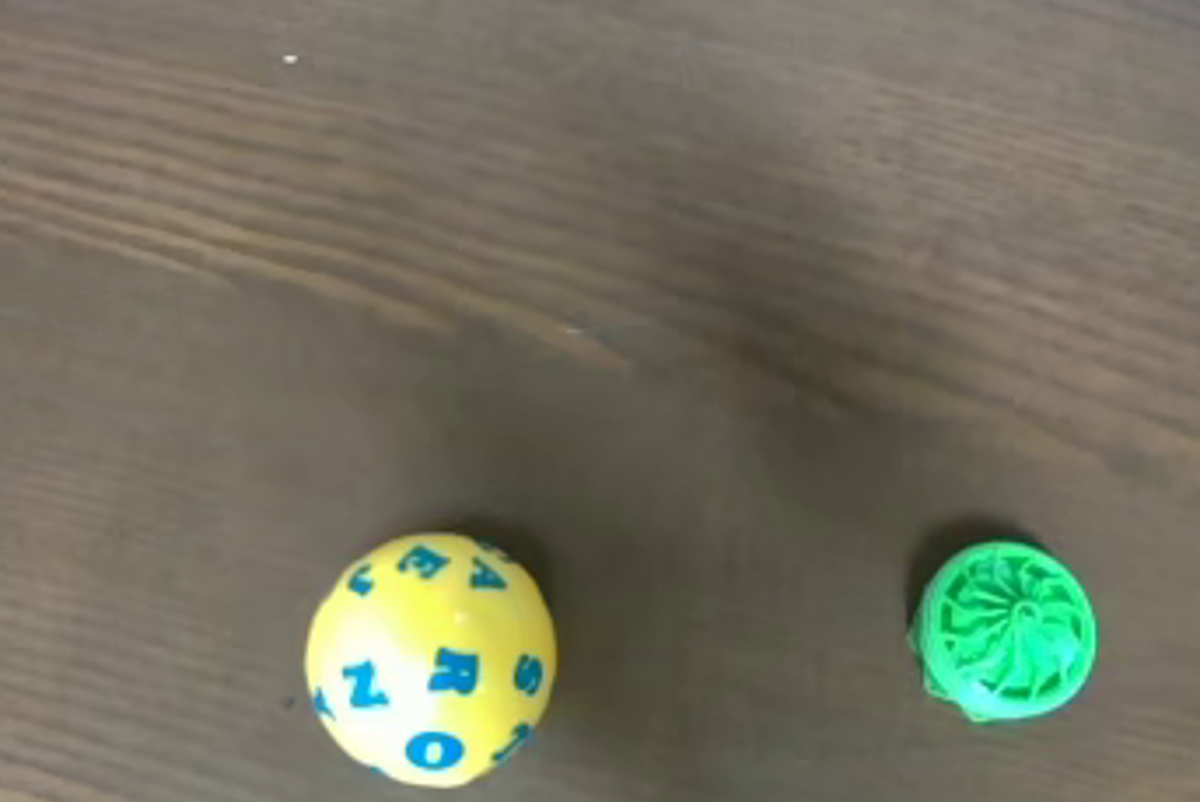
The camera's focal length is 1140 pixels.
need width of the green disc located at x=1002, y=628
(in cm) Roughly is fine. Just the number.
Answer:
5
